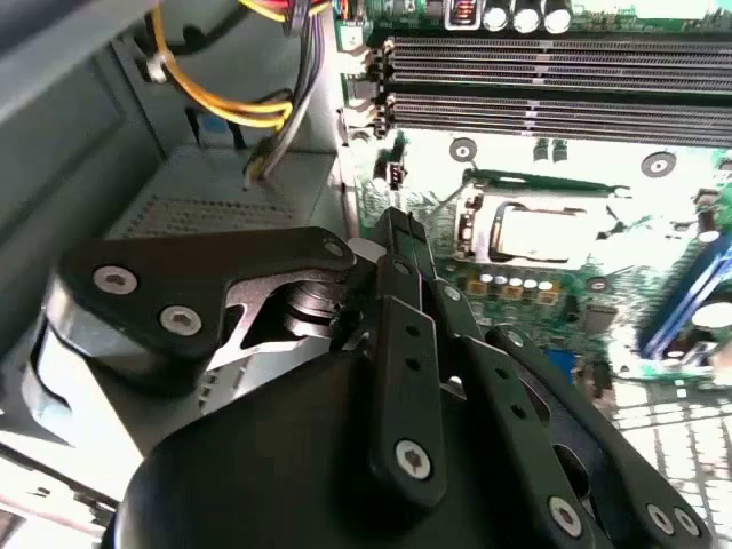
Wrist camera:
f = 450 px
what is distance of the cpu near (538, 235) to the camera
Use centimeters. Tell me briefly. The cpu near (538, 235) sits about 21.0 cm away.
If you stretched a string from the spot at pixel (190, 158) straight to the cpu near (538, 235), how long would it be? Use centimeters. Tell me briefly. Roughly 17.6 cm in a straight line.
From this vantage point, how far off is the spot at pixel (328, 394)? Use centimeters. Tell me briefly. I'd estimate 7.8 cm.
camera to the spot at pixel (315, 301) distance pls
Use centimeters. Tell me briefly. About 11.5 cm from the camera.
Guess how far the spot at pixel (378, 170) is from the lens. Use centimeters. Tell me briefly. 20.8 cm from the camera.
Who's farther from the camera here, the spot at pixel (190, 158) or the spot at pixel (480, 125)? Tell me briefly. Farther: the spot at pixel (190, 158)
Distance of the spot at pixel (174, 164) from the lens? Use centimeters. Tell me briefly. I'd say 23.0 cm.
